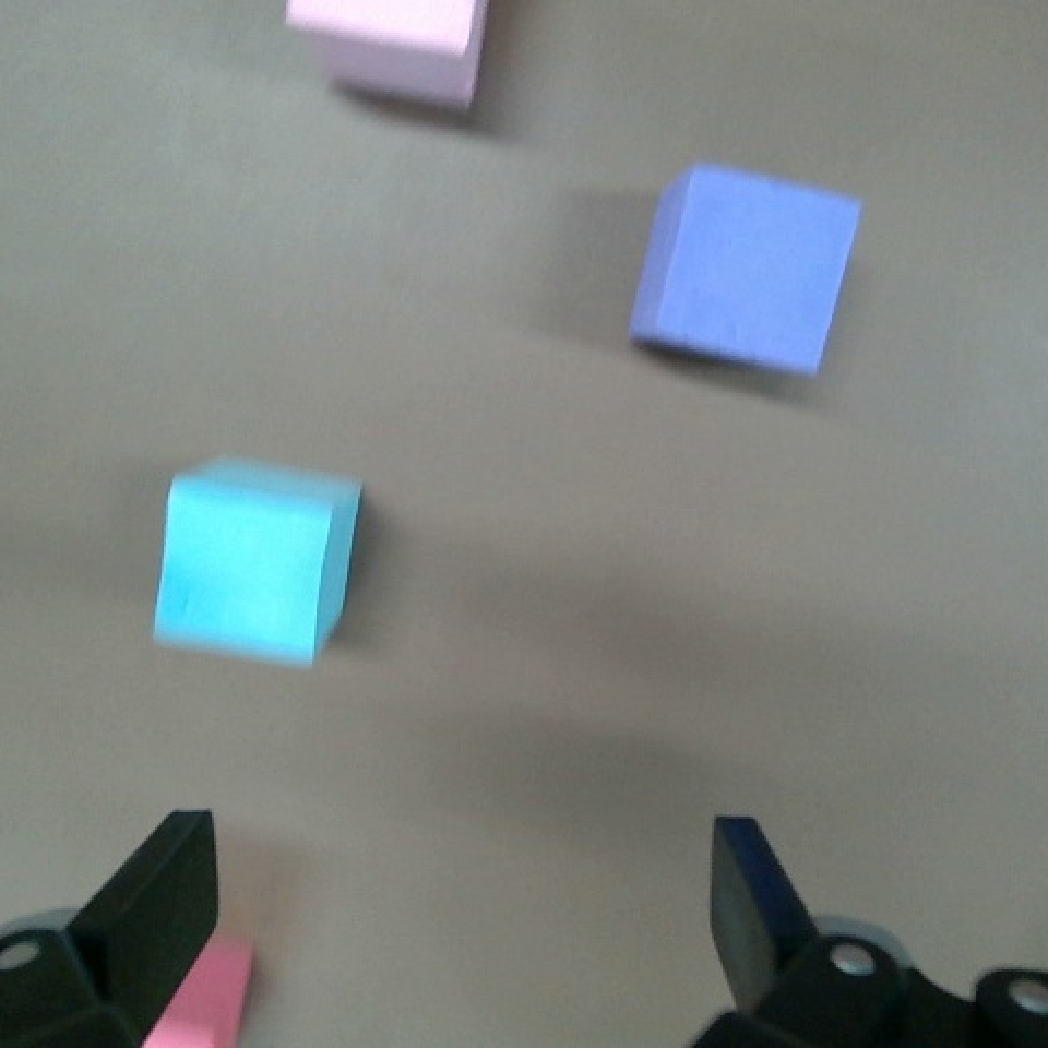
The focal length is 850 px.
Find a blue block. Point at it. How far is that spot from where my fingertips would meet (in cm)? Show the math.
Where the fingertips would meet: pixel (471, 834), depth: about 16.4 cm
Blue block: pixel (747, 249), depth: about 29.4 cm
Ahead = object depth - fingertip depth = 29.4 - 16.4 = 13.0 cm
Right of the fingertips: about 8.8 cm
Down from the fingertips: about -15.7 cm
Distance = sqrt(ahead^2 + right^2 + down^2) = sqrt(13.0^2 + 8.8^2 + (-15.7)^2) = 22.2 cm
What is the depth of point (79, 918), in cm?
11.5
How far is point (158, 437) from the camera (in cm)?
36.9
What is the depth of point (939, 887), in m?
0.418
